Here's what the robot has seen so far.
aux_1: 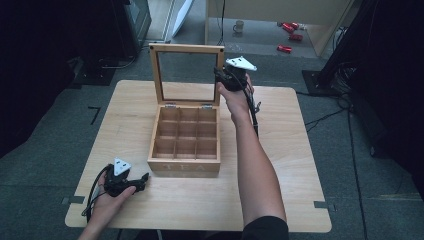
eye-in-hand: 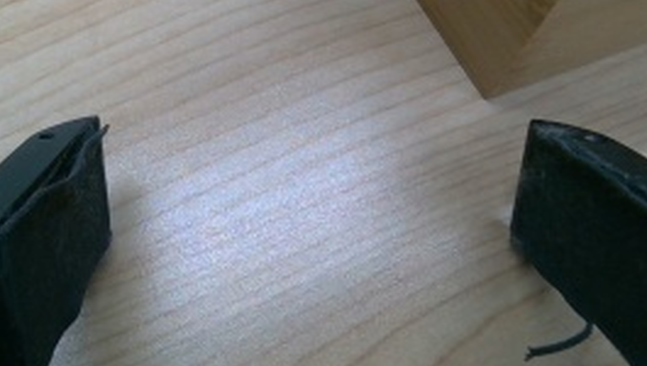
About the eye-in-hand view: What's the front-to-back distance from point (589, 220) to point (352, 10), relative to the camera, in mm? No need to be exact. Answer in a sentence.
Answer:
Taking point (589, 220) as the reference, point (352, 10) is farther away by 46 millimetres.
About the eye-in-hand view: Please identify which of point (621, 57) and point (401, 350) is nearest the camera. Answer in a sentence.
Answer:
Looking at point (621, 57) and point (401, 350), the camera sits closer to point (401, 350).
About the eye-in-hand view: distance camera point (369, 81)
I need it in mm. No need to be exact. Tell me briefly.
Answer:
The camera's distance to point (369, 81) comes out to 118 millimetres.
